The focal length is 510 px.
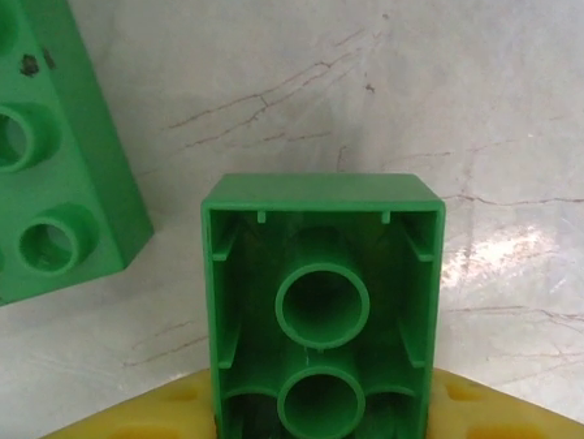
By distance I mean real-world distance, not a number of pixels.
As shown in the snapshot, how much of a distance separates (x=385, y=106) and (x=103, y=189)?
2.00 inches

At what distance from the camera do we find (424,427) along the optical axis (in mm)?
71

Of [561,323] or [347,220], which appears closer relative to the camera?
[347,220]

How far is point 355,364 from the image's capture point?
7.7 cm

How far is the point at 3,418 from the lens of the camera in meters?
0.108

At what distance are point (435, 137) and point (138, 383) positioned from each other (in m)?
0.077

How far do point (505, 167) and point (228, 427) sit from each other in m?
0.068

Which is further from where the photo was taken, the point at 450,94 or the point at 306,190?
the point at 450,94

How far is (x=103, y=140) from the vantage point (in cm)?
8.6

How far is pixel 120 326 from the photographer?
103mm

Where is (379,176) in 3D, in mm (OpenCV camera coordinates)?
(14, -7, 83)

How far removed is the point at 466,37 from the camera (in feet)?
0.296

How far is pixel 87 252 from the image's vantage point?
3.02 inches

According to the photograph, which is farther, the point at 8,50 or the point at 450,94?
the point at 450,94

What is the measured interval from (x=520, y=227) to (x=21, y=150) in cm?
8.9

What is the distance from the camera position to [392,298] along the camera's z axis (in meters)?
0.085

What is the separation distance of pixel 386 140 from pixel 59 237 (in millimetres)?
58

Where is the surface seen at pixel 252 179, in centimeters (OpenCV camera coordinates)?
(-0.6, -0.6, 8.1)

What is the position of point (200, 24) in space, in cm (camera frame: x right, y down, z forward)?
(-1.6, -3.4, 8.9)

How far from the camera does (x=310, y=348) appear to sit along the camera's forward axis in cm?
7.7

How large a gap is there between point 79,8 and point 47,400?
0.252ft
